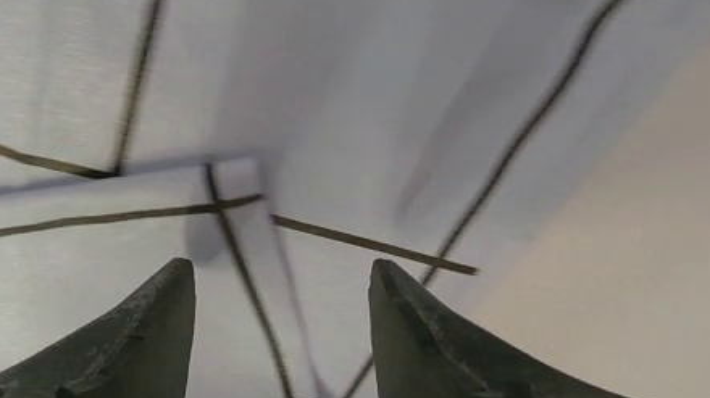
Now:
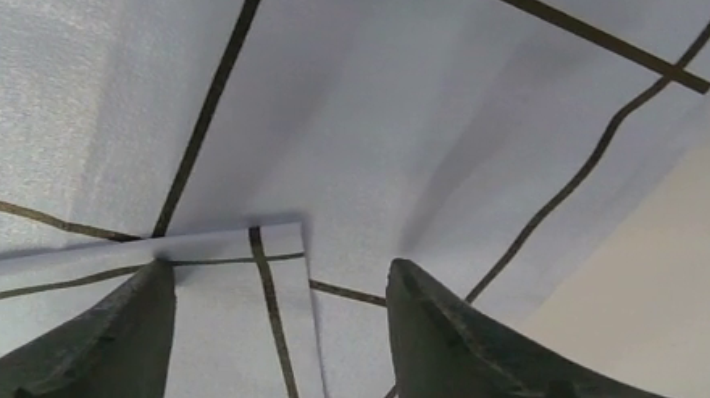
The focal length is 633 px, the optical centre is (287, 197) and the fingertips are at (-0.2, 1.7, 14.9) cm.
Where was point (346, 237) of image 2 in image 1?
[310, 169]
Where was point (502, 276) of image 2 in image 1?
[484, 212]
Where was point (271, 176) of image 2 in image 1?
[224, 101]
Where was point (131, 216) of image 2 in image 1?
[85, 146]
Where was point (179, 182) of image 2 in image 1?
[130, 108]
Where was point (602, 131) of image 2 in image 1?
[572, 40]
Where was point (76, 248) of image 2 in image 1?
[39, 188]
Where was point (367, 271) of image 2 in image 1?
[335, 206]
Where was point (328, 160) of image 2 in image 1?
[282, 83]
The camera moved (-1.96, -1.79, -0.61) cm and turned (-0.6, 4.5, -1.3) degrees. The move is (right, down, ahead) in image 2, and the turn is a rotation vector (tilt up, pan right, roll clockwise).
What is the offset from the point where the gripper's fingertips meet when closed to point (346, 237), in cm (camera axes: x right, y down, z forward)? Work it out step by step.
Same point in image 1: (310, 169)
Lens distortion: small
With the camera's turn undone = (310, 169) rotated by (0.6, -4.5, 1.3) degrees = (261, 162)
Shift in x = 261 - 346 = -85 px
Pixels from centre = 261 - 287 = -26 px
Depth = (focal length · move right - pixels from centre · move ahead) / shift = (633 · (-1.96) - (-26) · (-0.61)) / (-85) = (-1240.68 - 15.86) / (-85) = -1256.54 / (-85) = 14.8 cm
Right of the camera = (x - centre x) · depth / focal length = (346 - 287) · 14.8 / 633 = 1.4 cm
Down from the camera = (y - centre y) · depth / focal length = (237 - 197) · 14.8 / 633 = 0.9 cm
Offset = (right, down, depth) - fingertips = (1.4, 0.9, 14.8) - (-0.2, 1.7, 14.9) = (1.6, -0.8, -0.1) cm
Would the fingertips close on that exact spot? yes
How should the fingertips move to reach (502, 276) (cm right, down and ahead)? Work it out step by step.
Same point in image 1: (484, 212)
Lens distortion: small
With the camera's turn undone = (484, 212) rotated by (0.6, -4.5, 1.3) degrees = (430, 209)
Shift in x = 430 - 502 = -72 px
Pixels from centre = 430 - 287 = 143 px
Depth = (focal length · move right - pixels from centre · move ahead) / shift = (633 · (-1.96) - 143 · (-0.61)) / (-72) = (-1240.68 - (-87.23)) / (-72) = -1153.45 / (-72) = 16.0 cm
Right of the camera = (x - centre x) · depth / focal length = (502 - 287) · 16.0 / 633 = 5.4 cm
Down from the camera = (y - centre y) · depth / focal length = (276 - 197) · 16.0 / 633 = 2.0 cm
Offset = (right, down, depth) - fingertips = (5.4, 2.0, 16.0) - (-0.2, 1.7, 14.9) = (5.6, 0.3, 1.1) cm
Would the fingertips close on that exact spot? no
